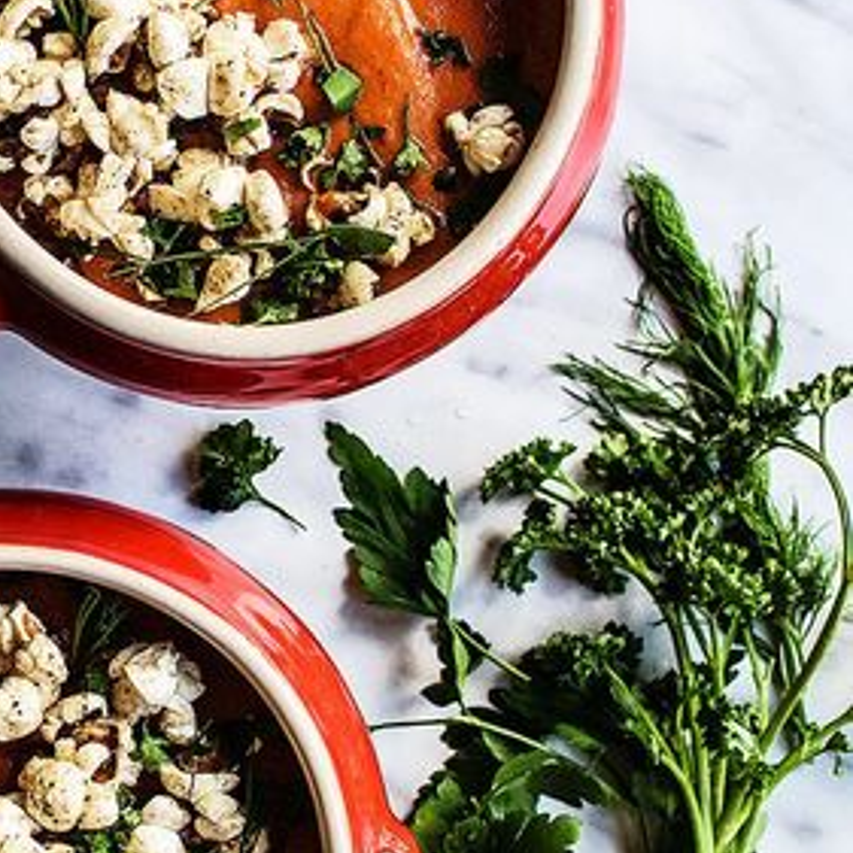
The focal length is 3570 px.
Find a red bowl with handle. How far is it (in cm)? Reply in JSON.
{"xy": [107, 560], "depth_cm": 62.2}
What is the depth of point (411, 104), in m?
0.63
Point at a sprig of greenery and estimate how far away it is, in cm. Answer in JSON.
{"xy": [620, 757], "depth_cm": 71.2}
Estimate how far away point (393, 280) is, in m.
0.64
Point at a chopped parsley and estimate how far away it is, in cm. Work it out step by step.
Location: (235, 468)
Endpoints: (214, 429), (295, 526)
Span in the image = √((295 − 214)² + (526 − 429)²) = 126 px
True span ≈ 2.5 cm
Depth = focal length × true span / span in the image = 3570 × 2.5 / 126 = 70.8 cm
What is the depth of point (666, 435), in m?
0.71
